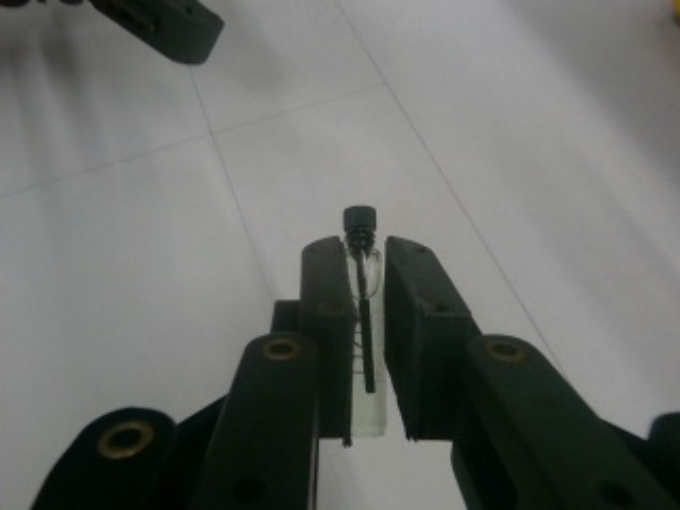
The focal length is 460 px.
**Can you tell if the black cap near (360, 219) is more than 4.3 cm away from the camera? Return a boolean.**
true

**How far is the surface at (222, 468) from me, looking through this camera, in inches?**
roughly 1.9 in

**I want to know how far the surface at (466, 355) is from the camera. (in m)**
roughly 0.070 m

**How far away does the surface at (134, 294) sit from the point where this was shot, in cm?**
roughly 18.4 cm

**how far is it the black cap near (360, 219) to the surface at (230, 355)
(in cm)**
roughly 10.6 cm

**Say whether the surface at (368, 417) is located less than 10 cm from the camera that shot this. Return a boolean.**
true

